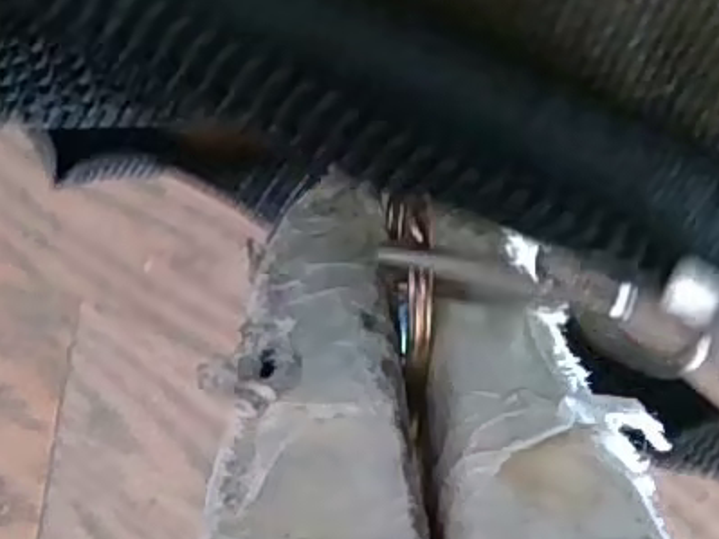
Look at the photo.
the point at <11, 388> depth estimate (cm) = 31.8
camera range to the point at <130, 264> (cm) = 28.8
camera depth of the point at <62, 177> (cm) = 27.2
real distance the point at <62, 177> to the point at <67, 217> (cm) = 2.0
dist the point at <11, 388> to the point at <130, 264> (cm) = 6.0
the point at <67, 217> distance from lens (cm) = 28.9
